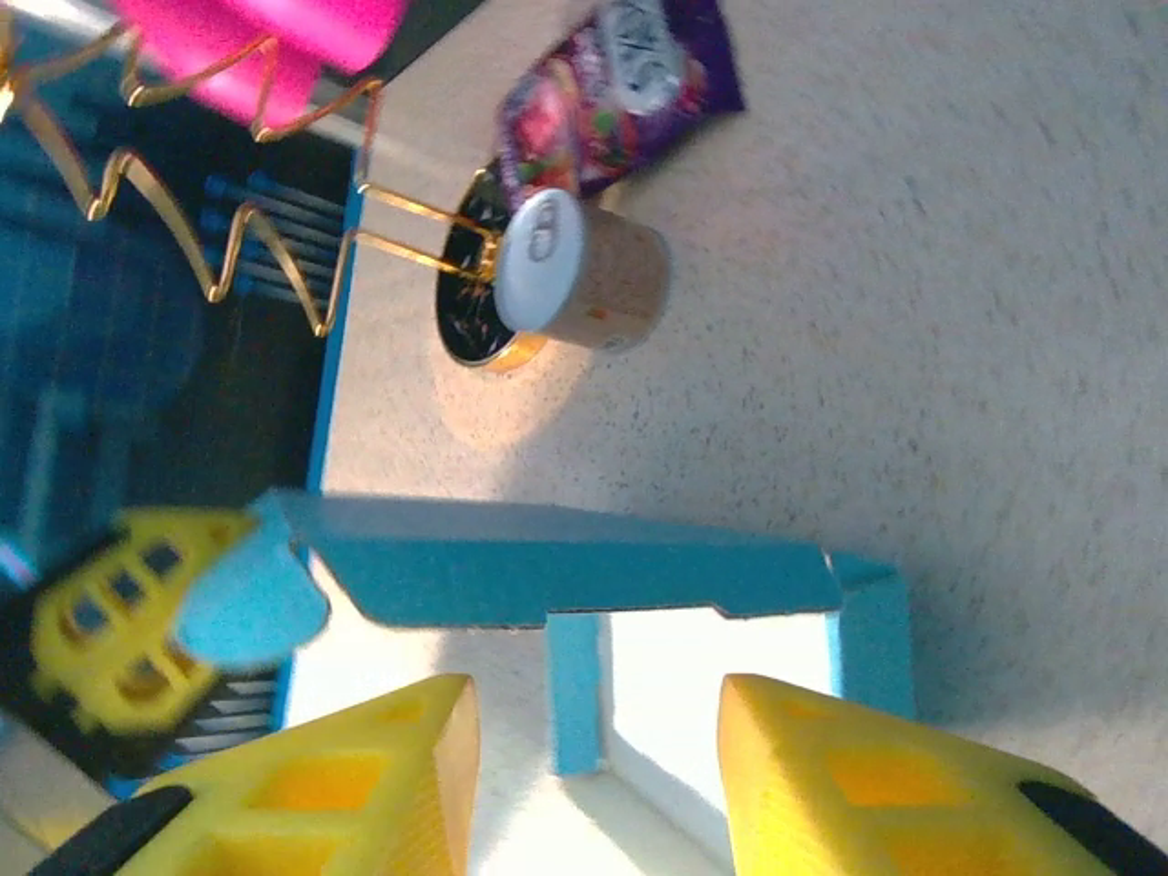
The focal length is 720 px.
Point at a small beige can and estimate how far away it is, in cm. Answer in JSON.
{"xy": [581, 272], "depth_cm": 34.5}
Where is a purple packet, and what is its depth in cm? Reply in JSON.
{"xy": [643, 72], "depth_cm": 37.0}
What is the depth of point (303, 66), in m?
0.44
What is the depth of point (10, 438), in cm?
63.6
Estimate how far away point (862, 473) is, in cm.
28.3
